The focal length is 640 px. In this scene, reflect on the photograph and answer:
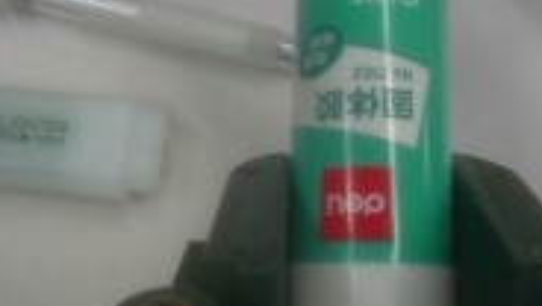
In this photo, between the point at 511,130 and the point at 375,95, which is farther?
the point at 511,130

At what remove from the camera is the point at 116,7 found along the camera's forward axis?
0.175m

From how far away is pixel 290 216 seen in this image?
0.081m

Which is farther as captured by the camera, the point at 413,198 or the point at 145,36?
the point at 145,36

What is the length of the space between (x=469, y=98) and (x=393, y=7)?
0.109 m

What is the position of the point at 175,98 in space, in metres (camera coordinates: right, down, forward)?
(-0.025, -0.015, 0.175)

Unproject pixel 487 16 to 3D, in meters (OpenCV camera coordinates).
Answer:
(0.065, -0.041, 0.189)

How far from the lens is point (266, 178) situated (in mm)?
86

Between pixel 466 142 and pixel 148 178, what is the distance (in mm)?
85

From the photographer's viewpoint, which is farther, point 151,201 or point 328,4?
point 151,201

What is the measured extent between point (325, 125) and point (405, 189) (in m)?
0.012

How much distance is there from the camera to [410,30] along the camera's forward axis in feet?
0.254

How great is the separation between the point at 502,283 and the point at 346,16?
36mm

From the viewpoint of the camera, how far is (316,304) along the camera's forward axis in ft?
0.241

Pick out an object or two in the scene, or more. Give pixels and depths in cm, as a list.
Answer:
- cylindrical plastic glue stick (372, 104): 7.5 cm

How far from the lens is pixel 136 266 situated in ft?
0.518

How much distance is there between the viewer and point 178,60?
0.586ft

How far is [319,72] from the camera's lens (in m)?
0.079
